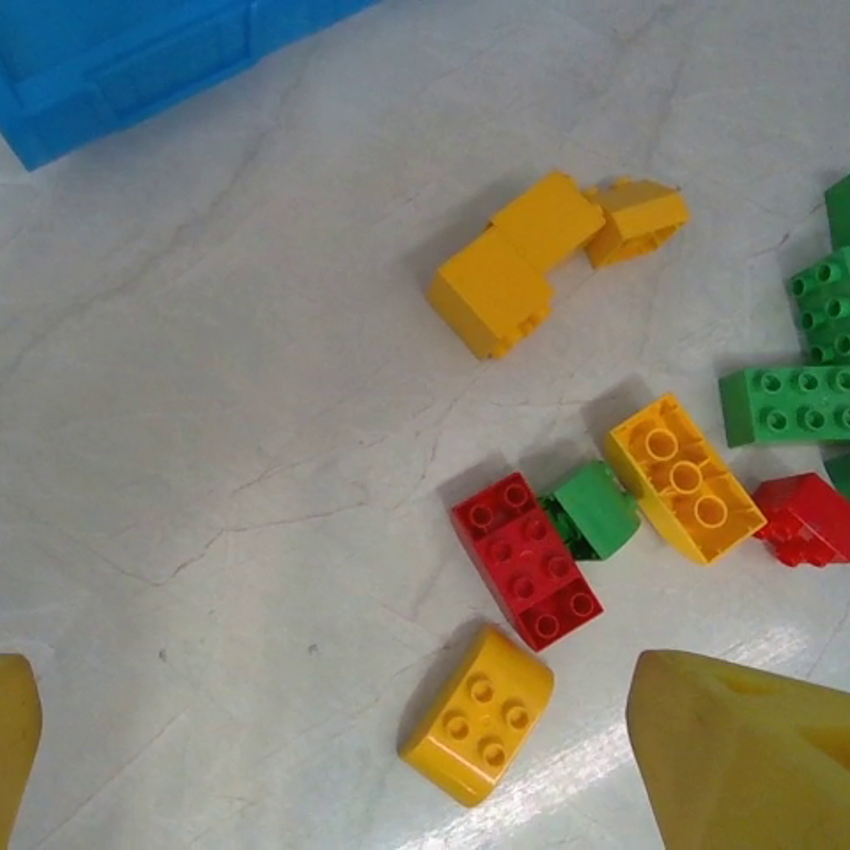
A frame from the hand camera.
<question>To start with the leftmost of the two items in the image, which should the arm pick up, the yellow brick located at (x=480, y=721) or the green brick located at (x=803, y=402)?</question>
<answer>the yellow brick</answer>
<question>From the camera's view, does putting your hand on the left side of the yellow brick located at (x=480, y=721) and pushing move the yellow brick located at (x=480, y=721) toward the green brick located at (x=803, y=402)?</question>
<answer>yes</answer>
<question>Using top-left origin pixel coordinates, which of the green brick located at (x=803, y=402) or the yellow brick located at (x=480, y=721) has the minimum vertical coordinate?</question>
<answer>the green brick</answer>
